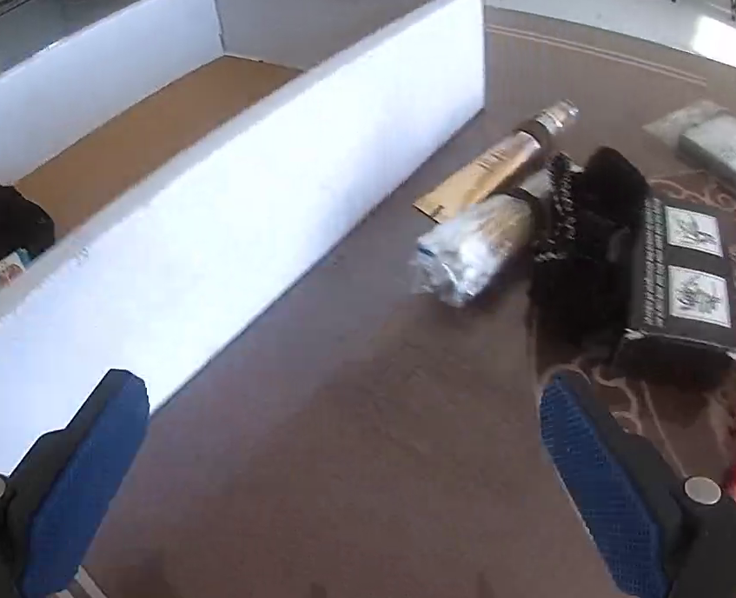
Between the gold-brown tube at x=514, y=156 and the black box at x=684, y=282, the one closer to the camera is the black box.
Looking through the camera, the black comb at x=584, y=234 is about 234mm away.
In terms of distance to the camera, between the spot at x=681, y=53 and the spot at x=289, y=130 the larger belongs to the spot at x=681, y=53.
